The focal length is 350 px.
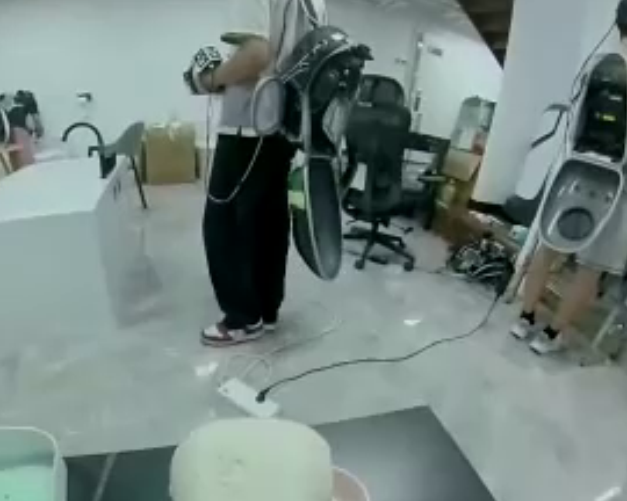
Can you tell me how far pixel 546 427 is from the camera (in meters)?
1.229

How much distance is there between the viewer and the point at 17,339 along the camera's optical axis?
1186 millimetres

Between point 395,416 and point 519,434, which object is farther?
point 519,434

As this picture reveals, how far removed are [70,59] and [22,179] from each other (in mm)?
2902

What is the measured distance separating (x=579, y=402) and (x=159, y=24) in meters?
5.210

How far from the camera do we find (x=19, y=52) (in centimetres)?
327.7

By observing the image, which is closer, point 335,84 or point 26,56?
point 335,84

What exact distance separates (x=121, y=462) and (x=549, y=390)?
73.44 inches

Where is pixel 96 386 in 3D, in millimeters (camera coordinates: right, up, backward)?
(-800, -472, -1073)

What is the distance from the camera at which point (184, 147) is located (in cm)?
411.5

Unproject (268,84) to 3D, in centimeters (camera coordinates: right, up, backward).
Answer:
(-12.7, 52.1, -110.0)

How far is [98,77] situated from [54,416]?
432.4 cm

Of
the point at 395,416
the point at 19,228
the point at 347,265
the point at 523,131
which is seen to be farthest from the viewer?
the point at 523,131

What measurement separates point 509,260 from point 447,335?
3.550 ft

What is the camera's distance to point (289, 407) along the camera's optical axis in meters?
1.143

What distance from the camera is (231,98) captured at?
1187mm

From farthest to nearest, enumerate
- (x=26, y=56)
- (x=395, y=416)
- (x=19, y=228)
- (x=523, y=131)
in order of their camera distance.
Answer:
(x=26, y=56) → (x=523, y=131) → (x=19, y=228) → (x=395, y=416)

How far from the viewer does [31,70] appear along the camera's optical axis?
3.403 m

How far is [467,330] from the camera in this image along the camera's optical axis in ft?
6.022

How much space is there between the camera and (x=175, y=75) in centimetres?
411.0

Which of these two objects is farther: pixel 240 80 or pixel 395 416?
pixel 240 80

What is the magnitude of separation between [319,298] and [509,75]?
2.461 meters

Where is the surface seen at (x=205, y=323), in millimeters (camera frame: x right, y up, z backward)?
(-493, -324, -1542)
